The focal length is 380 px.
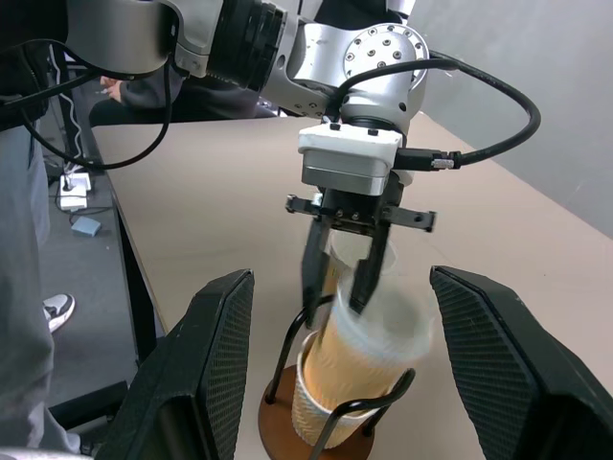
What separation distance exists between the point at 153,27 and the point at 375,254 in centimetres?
20.9

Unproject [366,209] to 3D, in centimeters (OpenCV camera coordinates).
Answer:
(4.1, -1.5, 24.0)

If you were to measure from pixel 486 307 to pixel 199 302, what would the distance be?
0.059 m

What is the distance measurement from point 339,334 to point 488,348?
6.41 inches

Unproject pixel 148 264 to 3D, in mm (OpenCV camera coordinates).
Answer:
(-171, 34, 418)

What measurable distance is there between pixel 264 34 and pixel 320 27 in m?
0.039

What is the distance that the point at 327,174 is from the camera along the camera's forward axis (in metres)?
0.190

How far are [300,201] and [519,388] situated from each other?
20.6 centimetres

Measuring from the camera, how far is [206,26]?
0.249 metres

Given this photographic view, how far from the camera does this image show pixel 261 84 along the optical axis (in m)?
0.270

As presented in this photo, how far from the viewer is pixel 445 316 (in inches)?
3.87

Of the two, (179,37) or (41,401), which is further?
(41,401)

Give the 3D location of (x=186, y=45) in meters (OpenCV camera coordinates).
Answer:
(-0.079, -0.129, 0.255)

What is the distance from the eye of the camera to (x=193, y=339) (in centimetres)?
6.9

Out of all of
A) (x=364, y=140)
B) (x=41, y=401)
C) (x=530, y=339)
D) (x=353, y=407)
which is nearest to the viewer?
(x=530, y=339)

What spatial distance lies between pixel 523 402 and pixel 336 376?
190mm

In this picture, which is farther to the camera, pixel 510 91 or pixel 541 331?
pixel 510 91

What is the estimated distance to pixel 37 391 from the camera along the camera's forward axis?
0.677m

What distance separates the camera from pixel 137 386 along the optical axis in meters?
0.062

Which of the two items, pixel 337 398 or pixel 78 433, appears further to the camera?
pixel 78 433

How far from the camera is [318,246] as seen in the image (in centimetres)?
25.5

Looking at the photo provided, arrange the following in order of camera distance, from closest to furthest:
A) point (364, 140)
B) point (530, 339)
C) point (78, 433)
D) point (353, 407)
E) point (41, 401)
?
point (530, 339) < point (364, 140) < point (353, 407) < point (41, 401) < point (78, 433)

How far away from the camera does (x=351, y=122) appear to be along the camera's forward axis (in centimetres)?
25.5
